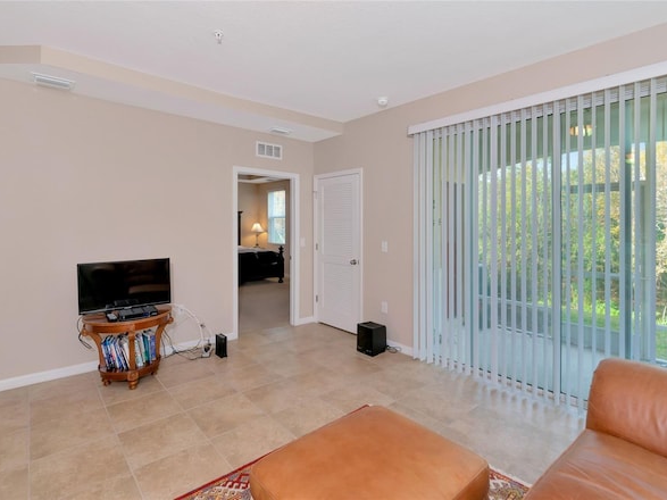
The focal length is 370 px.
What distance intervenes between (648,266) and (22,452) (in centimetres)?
406

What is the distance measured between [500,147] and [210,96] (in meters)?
2.68

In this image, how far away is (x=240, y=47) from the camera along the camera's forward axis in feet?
8.90

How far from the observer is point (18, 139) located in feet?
10.2

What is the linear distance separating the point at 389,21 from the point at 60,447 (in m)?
3.36

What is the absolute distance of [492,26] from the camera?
240 cm

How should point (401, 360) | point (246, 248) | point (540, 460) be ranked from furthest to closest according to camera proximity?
point (246, 248) → point (401, 360) → point (540, 460)

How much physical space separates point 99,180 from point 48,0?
5.32ft

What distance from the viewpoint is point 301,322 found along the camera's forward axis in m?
5.12

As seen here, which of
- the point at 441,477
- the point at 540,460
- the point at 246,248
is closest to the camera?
the point at 441,477

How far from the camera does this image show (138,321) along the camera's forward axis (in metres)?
3.17

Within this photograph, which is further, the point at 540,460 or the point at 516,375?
the point at 516,375

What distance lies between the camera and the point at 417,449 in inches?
60.4

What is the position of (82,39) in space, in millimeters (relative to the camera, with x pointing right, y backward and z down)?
(-1740, -2621, -1463)

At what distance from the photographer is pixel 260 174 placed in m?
4.65

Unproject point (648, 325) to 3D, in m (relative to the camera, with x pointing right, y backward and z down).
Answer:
(2.06, -2.38, 0.49)

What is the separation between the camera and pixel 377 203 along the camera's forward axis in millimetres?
4239

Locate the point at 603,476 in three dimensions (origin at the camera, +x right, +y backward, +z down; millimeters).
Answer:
(960, -1295, 804)

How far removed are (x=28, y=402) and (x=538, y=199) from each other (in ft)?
13.9

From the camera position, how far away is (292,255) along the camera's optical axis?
508cm

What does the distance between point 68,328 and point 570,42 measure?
468 centimetres

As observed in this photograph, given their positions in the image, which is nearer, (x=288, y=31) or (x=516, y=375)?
(x=288, y=31)

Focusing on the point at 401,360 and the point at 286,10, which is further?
the point at 401,360
